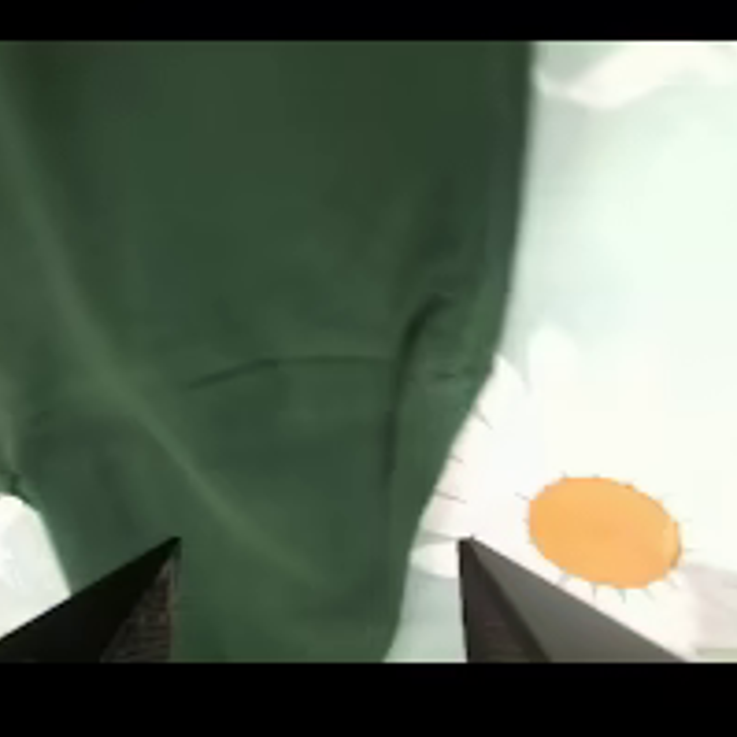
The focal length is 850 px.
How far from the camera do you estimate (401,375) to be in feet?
0.748

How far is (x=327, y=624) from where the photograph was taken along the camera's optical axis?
12.33 inches

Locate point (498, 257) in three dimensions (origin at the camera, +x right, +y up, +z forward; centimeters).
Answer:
(3.0, 2.6, 19.9)

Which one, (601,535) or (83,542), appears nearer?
(601,535)

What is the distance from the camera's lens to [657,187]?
0.589 feet

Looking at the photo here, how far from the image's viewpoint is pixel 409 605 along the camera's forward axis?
0.949ft

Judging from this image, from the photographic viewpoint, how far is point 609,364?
206 mm

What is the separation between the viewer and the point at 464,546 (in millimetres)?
193

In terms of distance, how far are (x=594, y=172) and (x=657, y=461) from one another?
0.076 metres

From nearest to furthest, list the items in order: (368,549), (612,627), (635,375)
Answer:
(612,627) → (635,375) → (368,549)

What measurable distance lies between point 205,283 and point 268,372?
1.25 inches

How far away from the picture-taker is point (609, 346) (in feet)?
0.666

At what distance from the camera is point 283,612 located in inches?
12.60

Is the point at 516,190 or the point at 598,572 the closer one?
the point at 516,190

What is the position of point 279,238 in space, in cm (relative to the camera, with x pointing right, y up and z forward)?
(-2.3, 3.3, 21.5)

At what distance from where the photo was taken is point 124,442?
298 millimetres

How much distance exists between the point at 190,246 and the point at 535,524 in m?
0.123

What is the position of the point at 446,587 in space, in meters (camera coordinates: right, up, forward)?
(0.025, -0.071, 0.276)

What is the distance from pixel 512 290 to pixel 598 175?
0.111ft

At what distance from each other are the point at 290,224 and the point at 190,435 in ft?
0.311

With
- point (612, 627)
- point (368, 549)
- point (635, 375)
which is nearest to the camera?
point (612, 627)

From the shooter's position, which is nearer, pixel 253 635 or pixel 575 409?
pixel 575 409

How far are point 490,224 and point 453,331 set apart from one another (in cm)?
3.2
